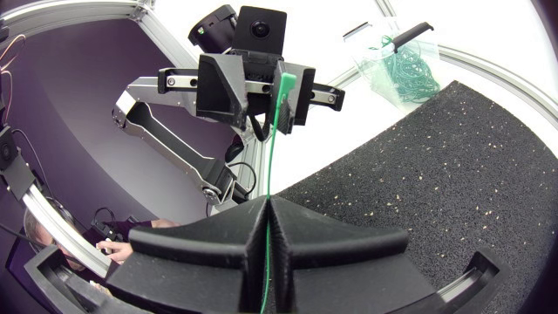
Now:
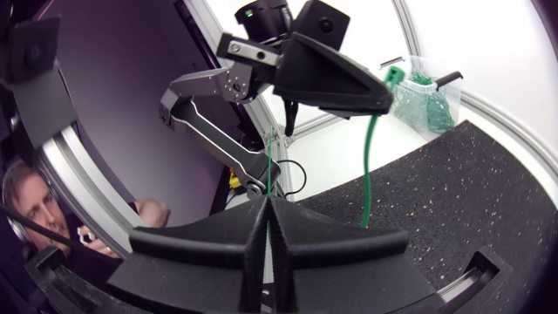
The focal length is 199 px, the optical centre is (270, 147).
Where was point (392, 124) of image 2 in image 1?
[364, 100]
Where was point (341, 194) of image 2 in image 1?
[300, 191]
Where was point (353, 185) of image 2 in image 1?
[313, 179]
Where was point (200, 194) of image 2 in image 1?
hidden
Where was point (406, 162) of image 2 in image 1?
[375, 146]
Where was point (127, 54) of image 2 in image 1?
[120, 78]
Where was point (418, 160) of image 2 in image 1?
[390, 142]
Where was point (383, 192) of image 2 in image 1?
[342, 186]
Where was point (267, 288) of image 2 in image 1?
hidden
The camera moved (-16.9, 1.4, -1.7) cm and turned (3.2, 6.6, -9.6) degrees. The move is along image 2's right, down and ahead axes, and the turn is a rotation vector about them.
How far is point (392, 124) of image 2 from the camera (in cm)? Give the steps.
In image 1: (364, 100)
Lens distortion: too large to triangulate
Depth by eye ≈ 56.9 cm
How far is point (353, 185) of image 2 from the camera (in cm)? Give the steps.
In image 1: (313, 179)
Lens distortion: too large to triangulate
Depth by eye ≈ 44.6 cm
